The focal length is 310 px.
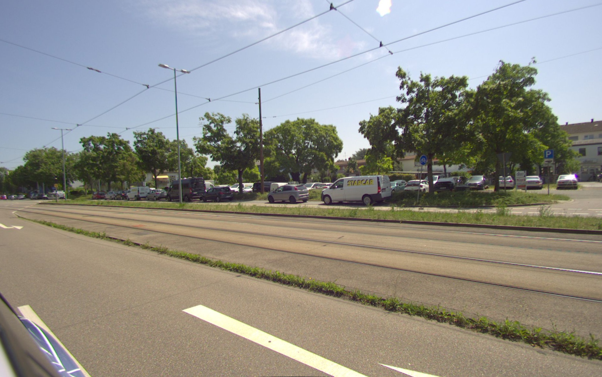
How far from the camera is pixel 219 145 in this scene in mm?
33174

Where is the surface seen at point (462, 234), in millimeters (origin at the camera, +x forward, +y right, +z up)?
(7821, 4152, -1150)

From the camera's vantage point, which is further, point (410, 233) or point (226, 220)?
point (226, 220)

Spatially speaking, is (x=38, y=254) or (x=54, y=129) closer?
(x=38, y=254)

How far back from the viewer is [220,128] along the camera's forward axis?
1359 inches

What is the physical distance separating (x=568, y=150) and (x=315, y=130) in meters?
45.5

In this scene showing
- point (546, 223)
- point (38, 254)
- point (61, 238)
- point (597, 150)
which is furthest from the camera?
point (597, 150)

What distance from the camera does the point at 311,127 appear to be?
56.2 metres

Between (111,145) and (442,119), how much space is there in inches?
2315

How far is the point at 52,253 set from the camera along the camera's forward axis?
295 inches

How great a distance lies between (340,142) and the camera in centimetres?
5927

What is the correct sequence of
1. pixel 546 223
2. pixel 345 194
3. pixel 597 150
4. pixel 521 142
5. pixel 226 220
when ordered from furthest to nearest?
pixel 597 150
pixel 521 142
pixel 345 194
pixel 226 220
pixel 546 223

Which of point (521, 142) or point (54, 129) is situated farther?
point (54, 129)

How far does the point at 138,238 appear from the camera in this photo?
9.29 m

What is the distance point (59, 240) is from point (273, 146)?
82.9 ft

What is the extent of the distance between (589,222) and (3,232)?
63.0 ft

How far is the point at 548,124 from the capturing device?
4131 centimetres

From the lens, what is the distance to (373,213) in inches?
467

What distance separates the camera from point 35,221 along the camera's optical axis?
16780 mm

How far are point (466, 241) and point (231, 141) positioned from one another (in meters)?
28.3

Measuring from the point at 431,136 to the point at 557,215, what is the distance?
12.2m

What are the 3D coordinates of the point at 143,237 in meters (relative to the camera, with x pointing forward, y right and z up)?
(9.38, -4.59, -1.45)

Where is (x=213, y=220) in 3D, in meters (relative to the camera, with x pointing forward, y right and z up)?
(13.29, -3.54, -1.37)
